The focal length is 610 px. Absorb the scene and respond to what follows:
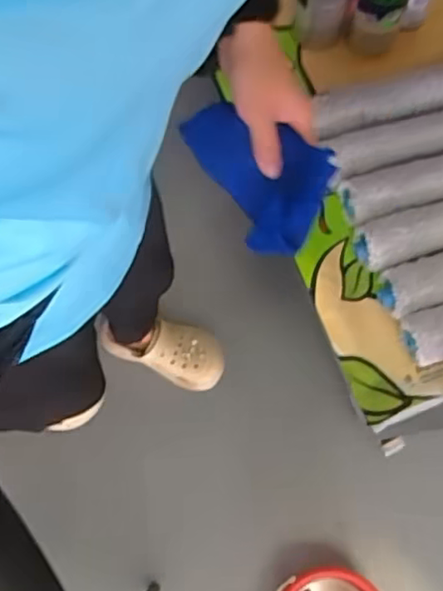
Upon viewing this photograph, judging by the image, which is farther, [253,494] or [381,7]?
[253,494]

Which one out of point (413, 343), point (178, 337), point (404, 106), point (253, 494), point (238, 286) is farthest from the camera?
point (238, 286)

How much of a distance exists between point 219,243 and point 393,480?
0.620 metres

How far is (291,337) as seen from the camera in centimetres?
134.2

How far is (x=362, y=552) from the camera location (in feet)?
3.738

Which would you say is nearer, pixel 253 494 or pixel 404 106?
pixel 404 106

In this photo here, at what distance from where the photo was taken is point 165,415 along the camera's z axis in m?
1.361

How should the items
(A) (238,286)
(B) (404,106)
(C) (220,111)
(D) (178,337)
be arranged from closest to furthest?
(C) (220,111), (B) (404,106), (D) (178,337), (A) (238,286)

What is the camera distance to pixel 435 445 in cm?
111.5

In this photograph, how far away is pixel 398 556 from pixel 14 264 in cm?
99.6

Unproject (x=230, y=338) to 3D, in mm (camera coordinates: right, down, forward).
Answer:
(21, 96, 1379)

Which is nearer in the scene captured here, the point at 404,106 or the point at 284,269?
the point at 404,106

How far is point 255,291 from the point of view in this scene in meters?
1.387

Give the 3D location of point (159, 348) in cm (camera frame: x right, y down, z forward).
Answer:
(-11.1, 9.5, 111.6)

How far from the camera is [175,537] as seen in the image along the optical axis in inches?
49.72

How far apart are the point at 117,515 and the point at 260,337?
469 mm

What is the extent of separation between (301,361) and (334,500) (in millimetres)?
286

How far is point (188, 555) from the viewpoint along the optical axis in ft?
4.076

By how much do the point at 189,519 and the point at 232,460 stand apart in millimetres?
141

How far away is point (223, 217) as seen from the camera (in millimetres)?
1393

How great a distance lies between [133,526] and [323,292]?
826 mm

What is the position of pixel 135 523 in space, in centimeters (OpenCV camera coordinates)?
(-17.4, 46.0, 127.8)

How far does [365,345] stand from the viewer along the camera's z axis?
2.112 feet
